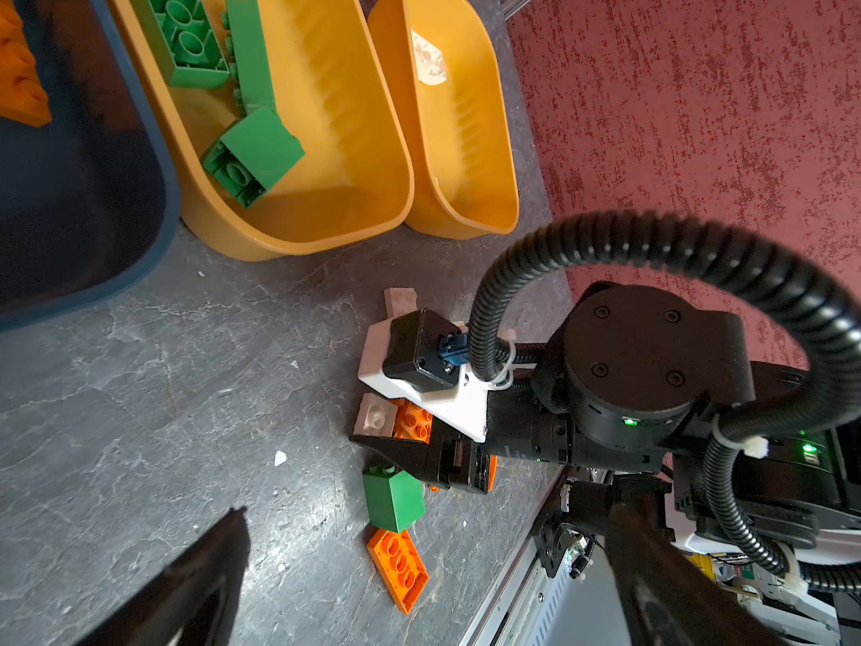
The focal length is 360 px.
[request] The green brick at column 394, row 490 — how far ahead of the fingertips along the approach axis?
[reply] 12.6 cm.
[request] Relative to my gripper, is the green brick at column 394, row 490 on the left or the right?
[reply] Left.
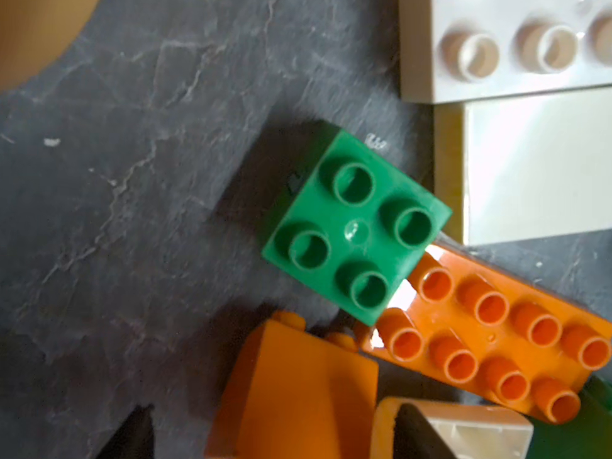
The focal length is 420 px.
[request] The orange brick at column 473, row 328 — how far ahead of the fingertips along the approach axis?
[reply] 2.1 cm.
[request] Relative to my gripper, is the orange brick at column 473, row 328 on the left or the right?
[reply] Right.
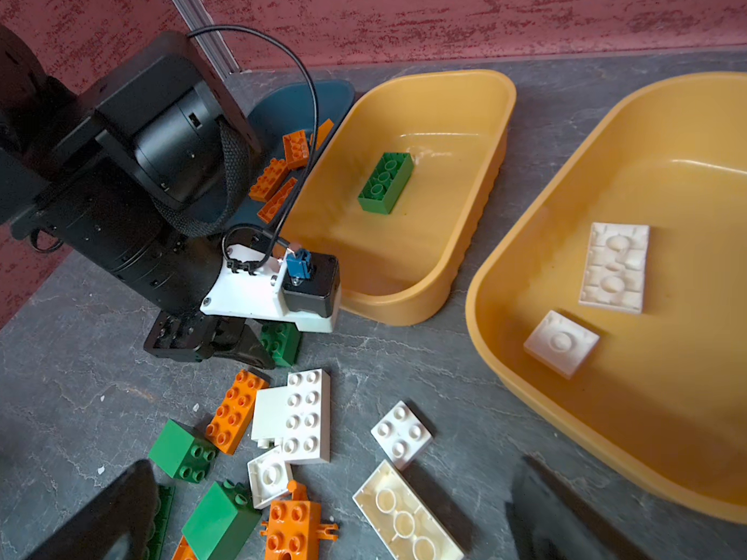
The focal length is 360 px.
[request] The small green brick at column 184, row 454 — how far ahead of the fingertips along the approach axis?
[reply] 14.2 cm.
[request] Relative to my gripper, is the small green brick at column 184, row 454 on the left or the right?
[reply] Left.
